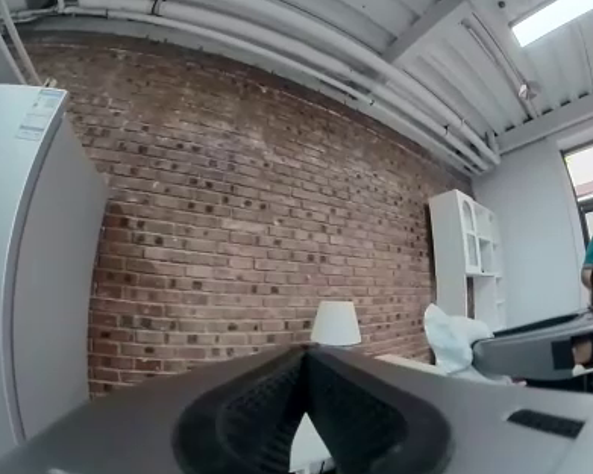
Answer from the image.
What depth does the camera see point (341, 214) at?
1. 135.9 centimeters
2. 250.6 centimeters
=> 1. 135.9 centimeters
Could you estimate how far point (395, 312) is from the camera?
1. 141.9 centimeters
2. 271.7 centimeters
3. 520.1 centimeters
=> 1. 141.9 centimeters
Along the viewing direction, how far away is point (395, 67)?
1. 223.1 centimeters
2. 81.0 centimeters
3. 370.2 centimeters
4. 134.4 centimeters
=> 4. 134.4 centimeters
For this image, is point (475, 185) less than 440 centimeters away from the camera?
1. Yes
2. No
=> 1. Yes
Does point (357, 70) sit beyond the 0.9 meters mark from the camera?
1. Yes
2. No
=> 1. Yes
